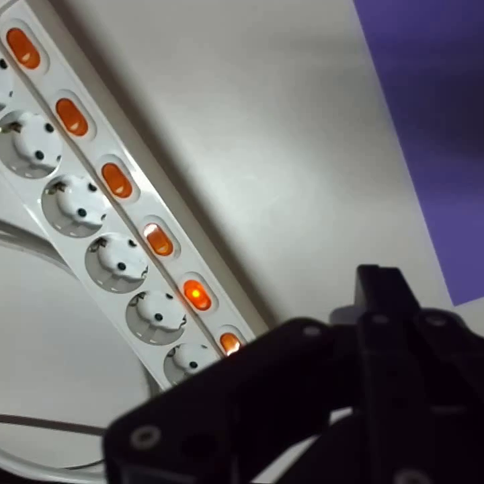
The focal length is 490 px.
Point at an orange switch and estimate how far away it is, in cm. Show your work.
Pixel: (72, 118)
Edges: (61, 99), (83, 135)
Size in the image = √((83 − 61)² + (135 − 99)²) = 42 px
Real size ≈ 2.3 cm
Depth = focal length × real size ÷ size in the image = 490 × 2.3 ÷ 42 = 26.8 cm
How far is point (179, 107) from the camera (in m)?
0.308
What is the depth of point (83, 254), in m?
0.299
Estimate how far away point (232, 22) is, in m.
0.290
